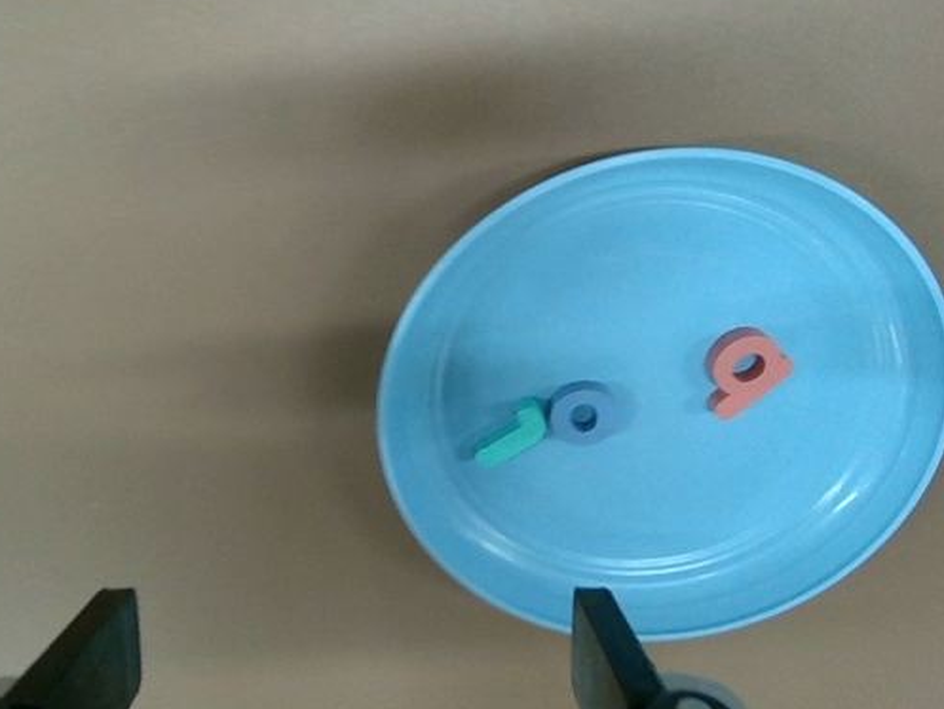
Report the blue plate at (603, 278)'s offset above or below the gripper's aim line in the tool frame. Up: 7.0cm.
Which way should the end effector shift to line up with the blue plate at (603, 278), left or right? right
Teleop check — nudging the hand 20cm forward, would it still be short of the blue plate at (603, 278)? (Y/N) N.
